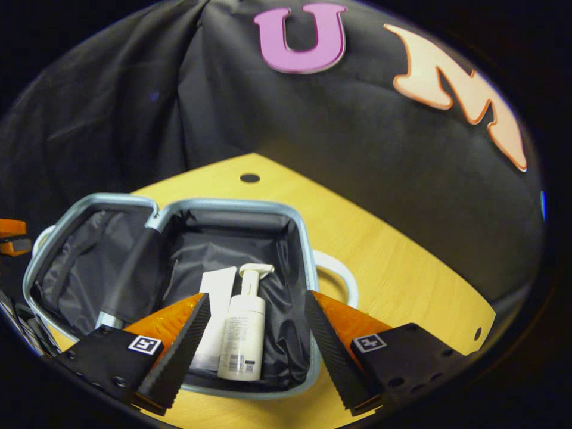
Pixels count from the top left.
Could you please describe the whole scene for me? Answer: A case with a pale blue rim and a dark lining sits on a yellowish wooden table, holding a white pump bottle and a white tube. Two gripper fingers in black and orange reach in from the bottom of the view. Behind the table hangs dark fabric with a purple letter U and a peach-coloured letter M on it.
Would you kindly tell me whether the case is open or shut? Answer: The case is open.
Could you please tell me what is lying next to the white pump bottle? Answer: A white tube is lying next to the pump bottle.
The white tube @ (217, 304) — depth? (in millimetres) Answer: 201
